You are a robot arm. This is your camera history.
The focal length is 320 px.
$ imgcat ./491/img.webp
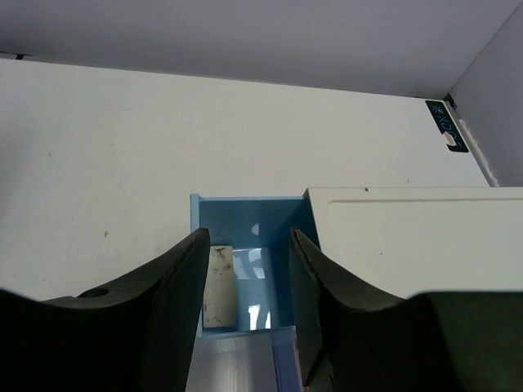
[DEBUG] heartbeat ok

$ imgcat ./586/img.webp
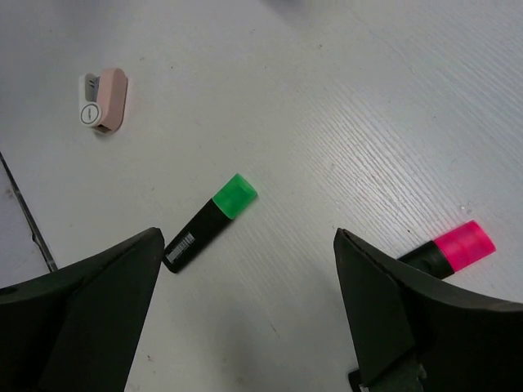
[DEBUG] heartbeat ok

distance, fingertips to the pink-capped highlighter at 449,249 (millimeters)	161
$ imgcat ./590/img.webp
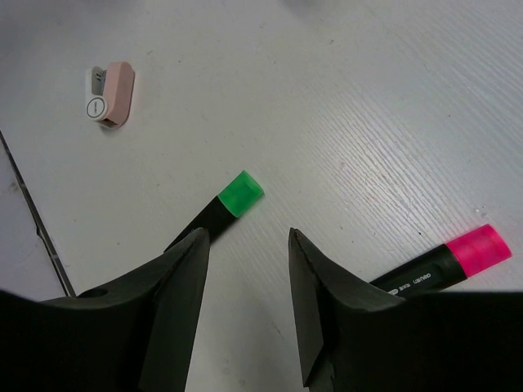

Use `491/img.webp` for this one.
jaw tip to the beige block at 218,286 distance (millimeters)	76
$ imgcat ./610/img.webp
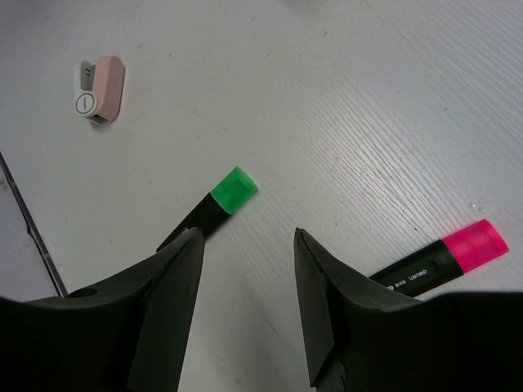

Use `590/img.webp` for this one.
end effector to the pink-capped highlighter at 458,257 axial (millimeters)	26
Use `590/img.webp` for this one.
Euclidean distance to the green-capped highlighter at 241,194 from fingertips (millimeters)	121
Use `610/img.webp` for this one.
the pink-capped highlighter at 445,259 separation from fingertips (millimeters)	148
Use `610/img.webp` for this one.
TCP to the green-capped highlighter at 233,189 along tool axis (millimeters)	91
